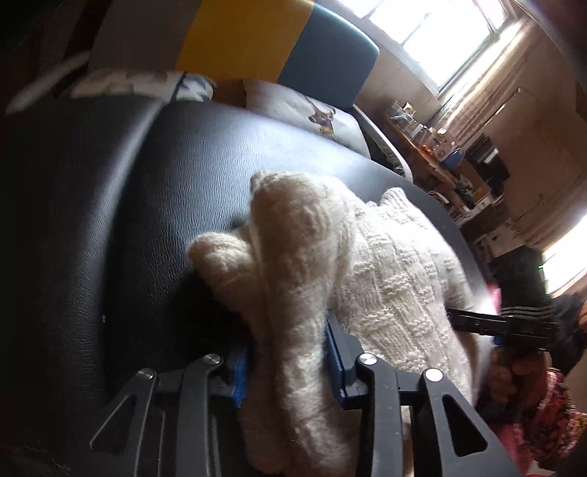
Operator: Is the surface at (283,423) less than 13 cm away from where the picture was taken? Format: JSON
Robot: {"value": true}
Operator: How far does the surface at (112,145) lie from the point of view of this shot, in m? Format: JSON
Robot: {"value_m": 0.167}
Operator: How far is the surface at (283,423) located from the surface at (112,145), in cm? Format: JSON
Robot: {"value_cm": 28.0}
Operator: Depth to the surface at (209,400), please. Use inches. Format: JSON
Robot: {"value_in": 2.4}
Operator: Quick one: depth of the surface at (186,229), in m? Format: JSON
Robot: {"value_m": 0.167}
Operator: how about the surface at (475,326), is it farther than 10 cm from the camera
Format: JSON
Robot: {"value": true}
